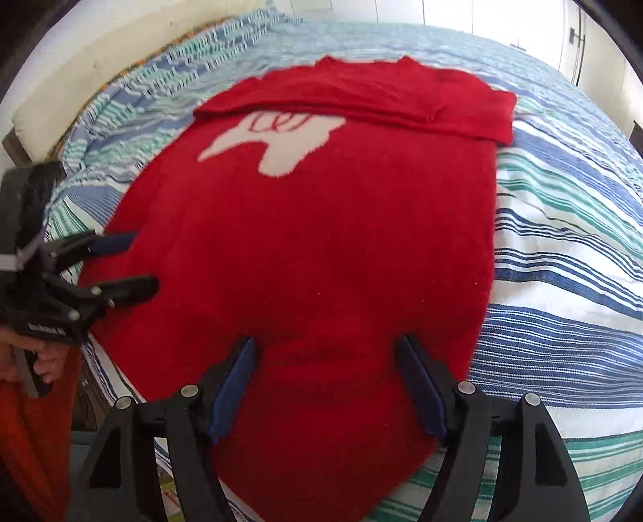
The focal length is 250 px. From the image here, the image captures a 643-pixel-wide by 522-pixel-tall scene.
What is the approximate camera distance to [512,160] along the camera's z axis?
13.5 centimetres

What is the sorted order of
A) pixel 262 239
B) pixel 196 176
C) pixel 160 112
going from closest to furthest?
1. pixel 262 239
2. pixel 196 176
3. pixel 160 112

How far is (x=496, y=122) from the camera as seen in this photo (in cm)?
14.9

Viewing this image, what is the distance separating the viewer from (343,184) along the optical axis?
132 mm

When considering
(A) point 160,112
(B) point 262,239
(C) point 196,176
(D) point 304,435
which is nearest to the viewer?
(D) point 304,435

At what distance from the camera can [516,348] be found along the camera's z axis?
8.1 centimetres

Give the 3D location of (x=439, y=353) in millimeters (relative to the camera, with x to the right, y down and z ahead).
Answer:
(47, 32, 90)

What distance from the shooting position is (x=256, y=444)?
0.079 m

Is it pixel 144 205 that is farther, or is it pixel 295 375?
pixel 144 205

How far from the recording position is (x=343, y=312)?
0.103m

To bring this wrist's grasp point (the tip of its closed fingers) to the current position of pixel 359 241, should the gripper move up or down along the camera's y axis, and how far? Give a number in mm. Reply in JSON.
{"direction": "up", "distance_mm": 53}

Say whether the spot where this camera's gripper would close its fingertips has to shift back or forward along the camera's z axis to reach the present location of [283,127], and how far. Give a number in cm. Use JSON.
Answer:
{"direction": "forward", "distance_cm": 5.1}

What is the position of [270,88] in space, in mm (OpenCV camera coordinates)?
(-64, -228, 232)

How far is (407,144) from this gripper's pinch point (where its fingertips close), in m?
0.143

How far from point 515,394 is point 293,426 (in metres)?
0.093

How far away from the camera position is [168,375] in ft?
0.310

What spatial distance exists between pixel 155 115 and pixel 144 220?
425 mm

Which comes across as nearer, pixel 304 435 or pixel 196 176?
pixel 304 435

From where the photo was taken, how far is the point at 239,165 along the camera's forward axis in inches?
6.05

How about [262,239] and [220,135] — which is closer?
[262,239]

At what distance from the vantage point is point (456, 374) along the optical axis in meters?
0.084

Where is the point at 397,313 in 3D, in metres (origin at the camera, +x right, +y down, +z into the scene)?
(0.031, 0.016, 0.101)

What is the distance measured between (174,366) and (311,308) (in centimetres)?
7.2

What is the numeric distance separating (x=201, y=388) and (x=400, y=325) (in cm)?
8.0

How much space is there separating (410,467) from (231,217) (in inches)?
5.82

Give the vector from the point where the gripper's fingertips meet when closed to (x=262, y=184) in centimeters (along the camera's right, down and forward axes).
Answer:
(-3.8, -9.2, 1.0)

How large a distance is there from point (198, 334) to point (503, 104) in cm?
32.4
